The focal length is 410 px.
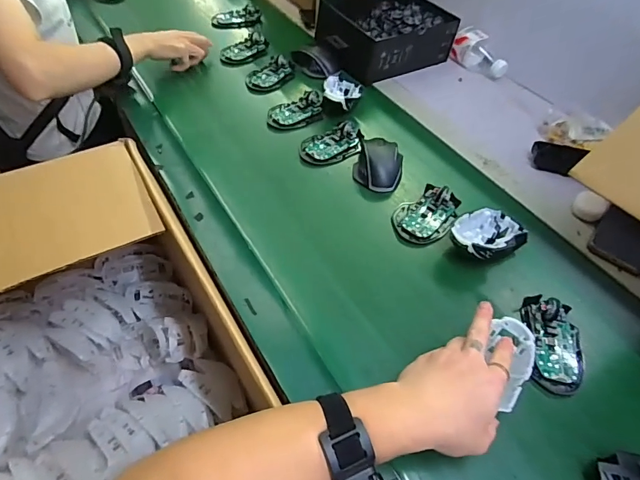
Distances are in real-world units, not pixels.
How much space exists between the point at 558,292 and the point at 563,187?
0.656ft

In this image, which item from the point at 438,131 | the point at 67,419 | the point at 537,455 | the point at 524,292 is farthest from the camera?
the point at 438,131

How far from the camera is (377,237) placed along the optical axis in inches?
21.83

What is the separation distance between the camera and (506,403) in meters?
0.402

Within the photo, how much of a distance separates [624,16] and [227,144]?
667 millimetres

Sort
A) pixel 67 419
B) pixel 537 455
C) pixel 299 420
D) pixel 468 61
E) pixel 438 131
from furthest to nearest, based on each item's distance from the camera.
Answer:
pixel 468 61 > pixel 438 131 > pixel 67 419 > pixel 537 455 > pixel 299 420

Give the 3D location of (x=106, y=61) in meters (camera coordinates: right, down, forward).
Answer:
(-0.344, -0.287, 0.662)

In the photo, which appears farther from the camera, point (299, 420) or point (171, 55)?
point (171, 55)

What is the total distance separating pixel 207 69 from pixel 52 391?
636mm

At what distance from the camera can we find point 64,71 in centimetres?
60.0

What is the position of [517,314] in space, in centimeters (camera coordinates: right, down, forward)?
(23.9, 9.0, 49.5)

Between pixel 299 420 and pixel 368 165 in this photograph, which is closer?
pixel 299 420

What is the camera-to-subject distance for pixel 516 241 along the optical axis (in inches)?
20.58

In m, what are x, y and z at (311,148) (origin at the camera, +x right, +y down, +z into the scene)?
(-0.013, -0.149, 0.668)

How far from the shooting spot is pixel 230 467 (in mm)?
289

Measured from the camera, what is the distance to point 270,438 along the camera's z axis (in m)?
0.304

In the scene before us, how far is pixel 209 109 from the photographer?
2.431 feet

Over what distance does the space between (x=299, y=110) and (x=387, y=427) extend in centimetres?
56.7

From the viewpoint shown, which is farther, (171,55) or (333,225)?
(171,55)

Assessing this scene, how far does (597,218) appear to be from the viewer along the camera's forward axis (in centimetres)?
59.3

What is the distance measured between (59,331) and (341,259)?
0.458m

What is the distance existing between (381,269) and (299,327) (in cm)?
13.5

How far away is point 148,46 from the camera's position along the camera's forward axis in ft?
2.375
